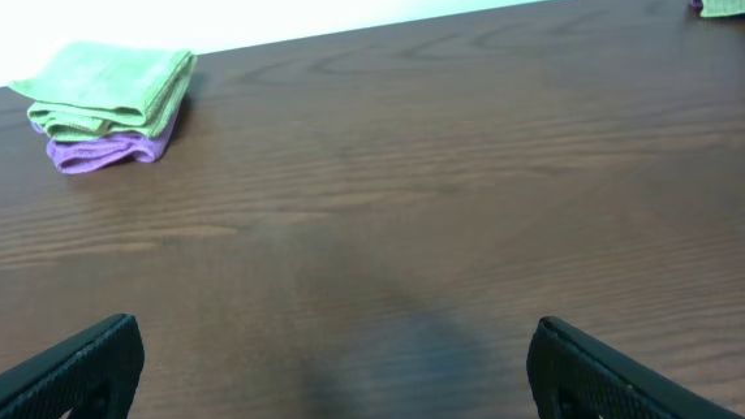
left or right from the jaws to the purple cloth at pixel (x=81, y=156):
left
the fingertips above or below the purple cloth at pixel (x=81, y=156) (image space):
below
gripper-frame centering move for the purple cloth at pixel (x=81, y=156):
left: 239 millimetres; down: 76 millimetres
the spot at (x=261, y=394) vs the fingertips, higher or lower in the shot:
lower
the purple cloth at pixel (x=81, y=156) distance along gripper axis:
302 millimetres
